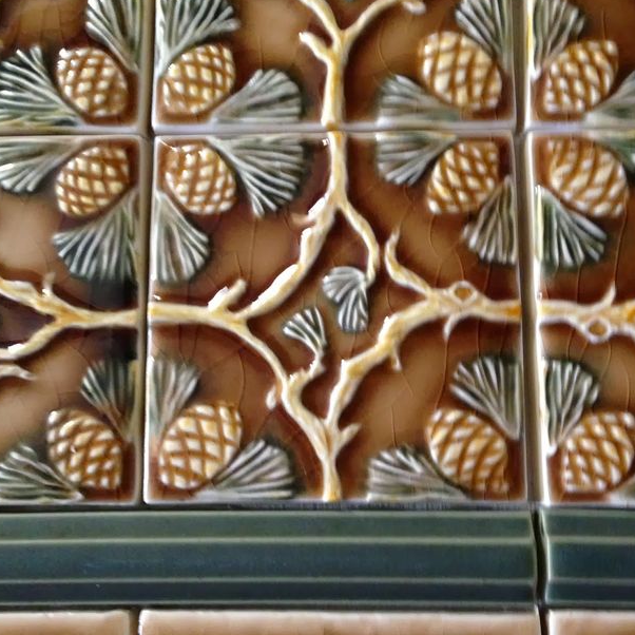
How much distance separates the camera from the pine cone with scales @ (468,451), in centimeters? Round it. 53 cm
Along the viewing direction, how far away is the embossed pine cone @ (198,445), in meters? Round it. 0.53 m
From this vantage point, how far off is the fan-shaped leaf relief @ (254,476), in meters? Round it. 0.53 m
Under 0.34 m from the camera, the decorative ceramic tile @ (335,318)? no
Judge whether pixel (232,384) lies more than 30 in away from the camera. no
